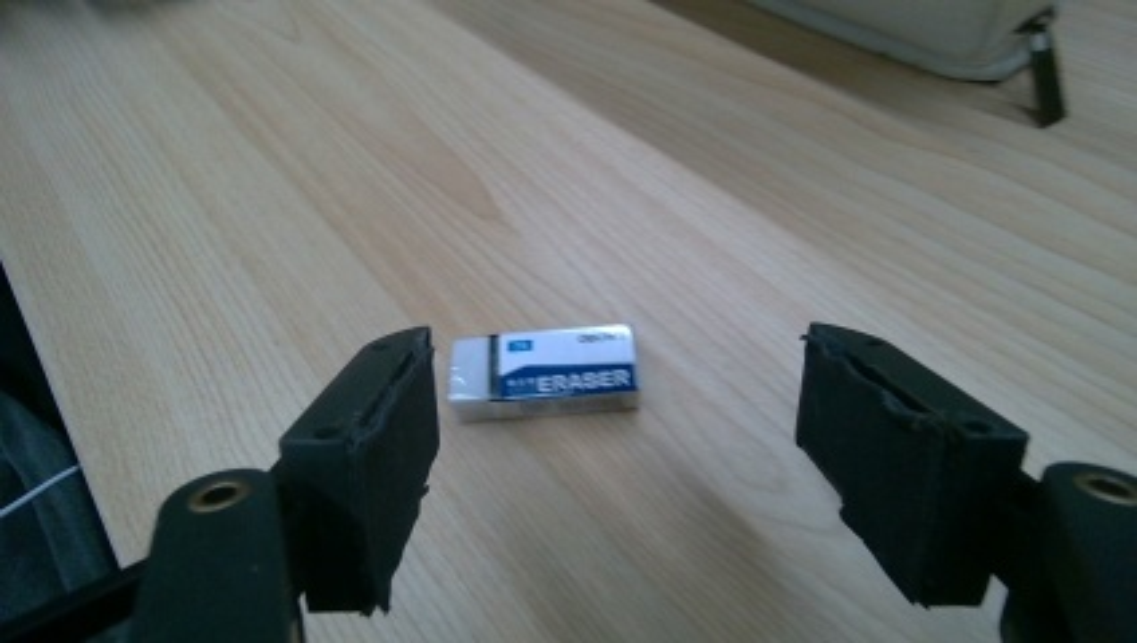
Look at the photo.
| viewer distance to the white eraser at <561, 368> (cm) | 13.4 |
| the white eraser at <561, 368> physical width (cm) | 1.9 |
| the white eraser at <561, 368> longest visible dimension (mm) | 42 |
